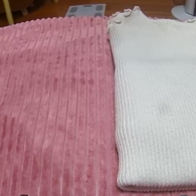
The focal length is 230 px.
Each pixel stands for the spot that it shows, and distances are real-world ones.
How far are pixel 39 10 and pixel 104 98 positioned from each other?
150.7cm

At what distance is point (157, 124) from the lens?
0.217 meters

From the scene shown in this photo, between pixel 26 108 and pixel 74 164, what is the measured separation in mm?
110

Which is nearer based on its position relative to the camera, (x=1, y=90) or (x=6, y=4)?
(x=1, y=90)

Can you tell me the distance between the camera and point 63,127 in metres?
0.278

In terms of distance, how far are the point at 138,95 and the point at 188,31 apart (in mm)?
162

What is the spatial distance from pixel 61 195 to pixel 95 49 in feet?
0.763

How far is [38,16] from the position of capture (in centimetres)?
152.7

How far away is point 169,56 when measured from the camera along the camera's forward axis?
0.972 ft

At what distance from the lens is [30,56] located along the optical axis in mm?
372

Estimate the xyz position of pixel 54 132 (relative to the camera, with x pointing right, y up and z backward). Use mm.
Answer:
(-52, -41, -275)

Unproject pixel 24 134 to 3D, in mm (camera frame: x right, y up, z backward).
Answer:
(-91, -43, -275)

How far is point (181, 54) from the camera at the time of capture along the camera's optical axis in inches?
11.64

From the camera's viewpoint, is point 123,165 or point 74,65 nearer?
point 123,165

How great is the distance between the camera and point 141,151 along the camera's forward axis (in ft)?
0.687

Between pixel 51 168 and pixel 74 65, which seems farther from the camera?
pixel 74 65

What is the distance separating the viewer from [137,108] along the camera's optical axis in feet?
0.755

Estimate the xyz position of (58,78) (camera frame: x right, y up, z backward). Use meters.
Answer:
(-0.057, 0.030, -0.335)

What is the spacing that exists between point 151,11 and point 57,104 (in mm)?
1349

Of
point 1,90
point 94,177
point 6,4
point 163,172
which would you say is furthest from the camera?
point 6,4

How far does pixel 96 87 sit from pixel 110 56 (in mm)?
68

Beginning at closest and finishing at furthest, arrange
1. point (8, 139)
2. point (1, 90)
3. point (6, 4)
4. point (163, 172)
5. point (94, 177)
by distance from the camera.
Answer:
point (163, 172), point (94, 177), point (8, 139), point (1, 90), point (6, 4)

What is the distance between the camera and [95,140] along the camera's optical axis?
263mm
